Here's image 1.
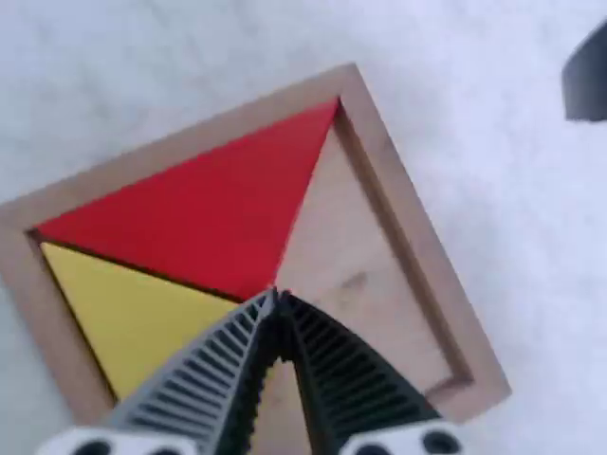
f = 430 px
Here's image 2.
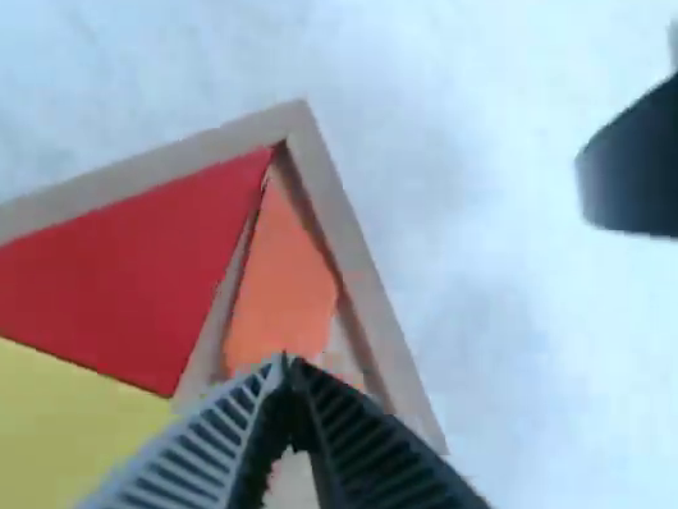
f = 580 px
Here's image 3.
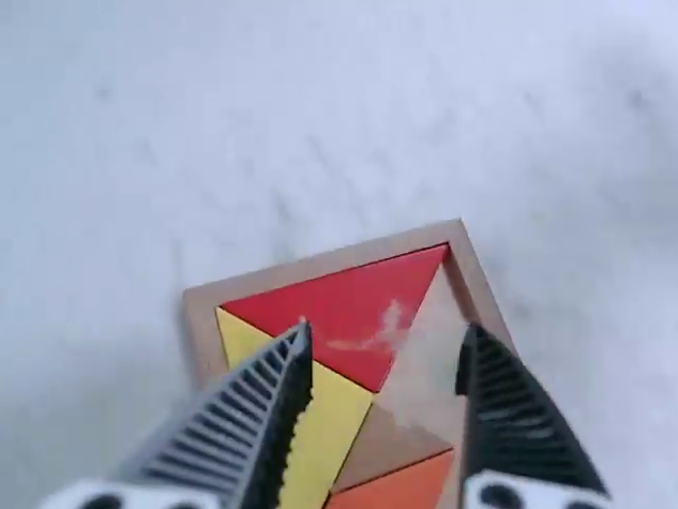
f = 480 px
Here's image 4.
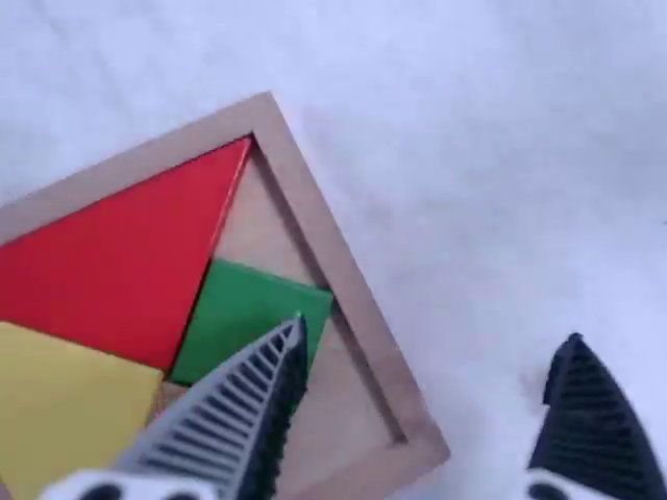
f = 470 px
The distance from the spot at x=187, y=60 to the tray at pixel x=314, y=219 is 59 millimeters.
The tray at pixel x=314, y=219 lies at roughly 130 millimeters from the camera.
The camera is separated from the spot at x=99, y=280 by 121 millimeters.
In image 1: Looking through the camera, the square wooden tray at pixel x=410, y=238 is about 130 millimeters away.
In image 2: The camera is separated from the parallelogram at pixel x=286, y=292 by 145 millimeters.
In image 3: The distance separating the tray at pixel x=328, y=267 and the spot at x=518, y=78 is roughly 143 millimeters.
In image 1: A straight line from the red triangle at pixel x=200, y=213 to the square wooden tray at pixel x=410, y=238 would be 62 millimeters long.
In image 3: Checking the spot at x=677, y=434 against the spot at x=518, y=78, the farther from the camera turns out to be the spot at x=518, y=78.
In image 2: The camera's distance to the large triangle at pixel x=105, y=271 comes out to 134 millimeters.
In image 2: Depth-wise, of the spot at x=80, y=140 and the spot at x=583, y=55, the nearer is the spot at x=80, y=140.
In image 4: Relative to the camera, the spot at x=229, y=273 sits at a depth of 124 millimeters.
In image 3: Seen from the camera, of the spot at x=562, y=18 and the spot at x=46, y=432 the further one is the spot at x=562, y=18.
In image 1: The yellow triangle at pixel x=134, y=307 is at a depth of 116 millimeters.
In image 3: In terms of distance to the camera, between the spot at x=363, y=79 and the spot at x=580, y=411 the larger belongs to the spot at x=363, y=79.
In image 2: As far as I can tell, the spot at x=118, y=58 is 148 millimeters from the camera.
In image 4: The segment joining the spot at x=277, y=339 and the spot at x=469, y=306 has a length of 62 millimeters.
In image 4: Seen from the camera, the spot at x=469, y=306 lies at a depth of 143 millimeters.
